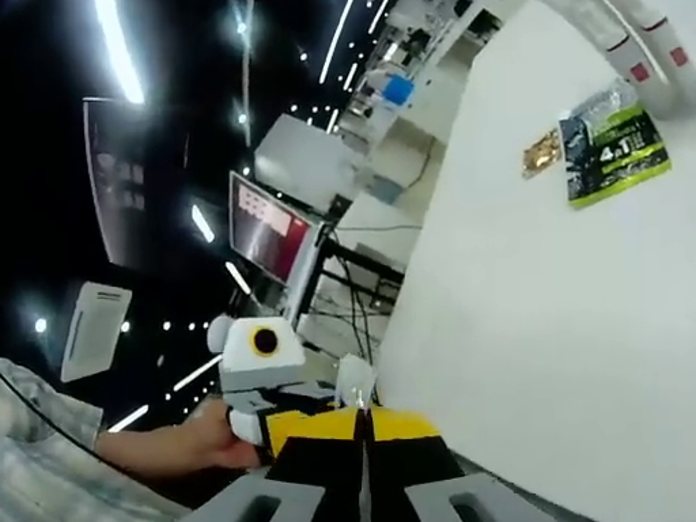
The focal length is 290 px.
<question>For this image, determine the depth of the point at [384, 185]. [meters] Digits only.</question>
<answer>4.320</answer>
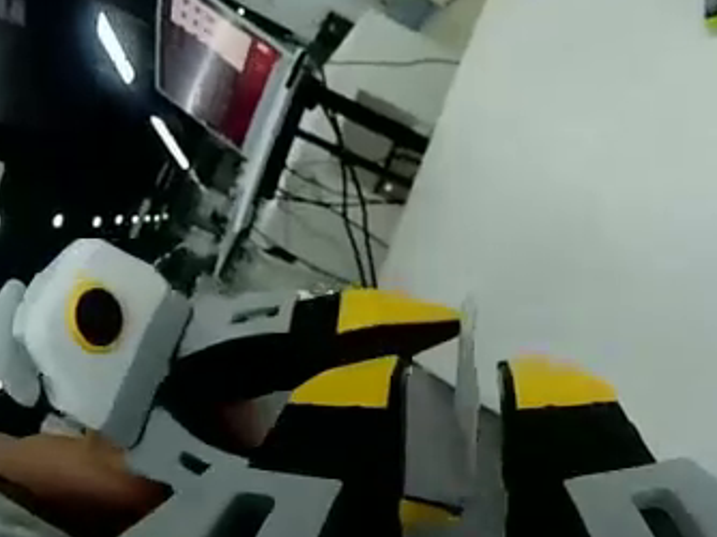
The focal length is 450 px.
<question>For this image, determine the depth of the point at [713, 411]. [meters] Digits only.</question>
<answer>0.137</answer>
